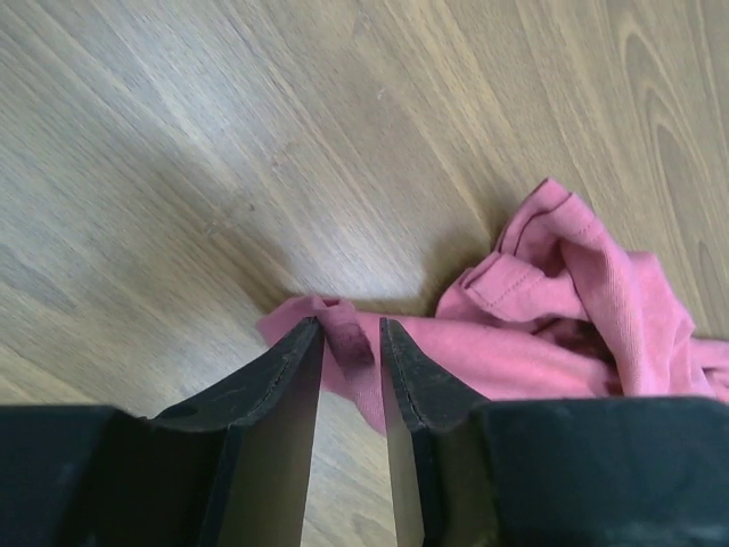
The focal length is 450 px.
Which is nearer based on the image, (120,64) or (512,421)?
(512,421)

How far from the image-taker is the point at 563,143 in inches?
9.25

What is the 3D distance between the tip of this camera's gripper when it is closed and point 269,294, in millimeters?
56

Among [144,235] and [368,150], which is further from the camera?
[368,150]

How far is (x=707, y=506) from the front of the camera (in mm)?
30

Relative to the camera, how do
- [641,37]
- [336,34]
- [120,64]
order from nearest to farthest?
1. [120,64]
2. [336,34]
3. [641,37]

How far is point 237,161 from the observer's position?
0.570ft

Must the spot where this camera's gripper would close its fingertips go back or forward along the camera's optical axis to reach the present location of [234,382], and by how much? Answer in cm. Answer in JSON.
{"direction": "back", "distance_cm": 5.8}

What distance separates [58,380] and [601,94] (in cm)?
28.9

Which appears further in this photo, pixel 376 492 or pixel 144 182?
pixel 376 492

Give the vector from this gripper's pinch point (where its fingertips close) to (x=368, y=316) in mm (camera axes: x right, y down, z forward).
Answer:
(6, 0, 55)

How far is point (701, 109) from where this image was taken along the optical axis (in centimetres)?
27.1

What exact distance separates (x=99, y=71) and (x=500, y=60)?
0.168 m

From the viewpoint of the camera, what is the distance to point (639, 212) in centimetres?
27.1

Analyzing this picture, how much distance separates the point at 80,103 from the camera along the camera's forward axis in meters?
0.150

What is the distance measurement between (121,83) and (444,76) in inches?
5.16

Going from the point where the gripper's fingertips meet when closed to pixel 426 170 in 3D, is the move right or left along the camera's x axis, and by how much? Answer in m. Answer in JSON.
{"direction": "right", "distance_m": 0.033}

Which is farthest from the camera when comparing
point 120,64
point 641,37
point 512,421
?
point 641,37

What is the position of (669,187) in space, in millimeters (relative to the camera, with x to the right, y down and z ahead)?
(189, -58, 276)

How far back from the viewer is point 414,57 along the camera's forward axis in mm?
192

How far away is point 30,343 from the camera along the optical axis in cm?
16.1

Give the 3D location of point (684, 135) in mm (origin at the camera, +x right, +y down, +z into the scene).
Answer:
(194, -89, 270)

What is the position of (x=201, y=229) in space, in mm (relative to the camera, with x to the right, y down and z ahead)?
(-65, -20, 174)

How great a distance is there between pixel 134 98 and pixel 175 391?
11.4 cm

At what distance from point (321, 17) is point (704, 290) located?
12.40 inches

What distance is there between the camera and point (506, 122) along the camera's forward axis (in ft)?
0.715
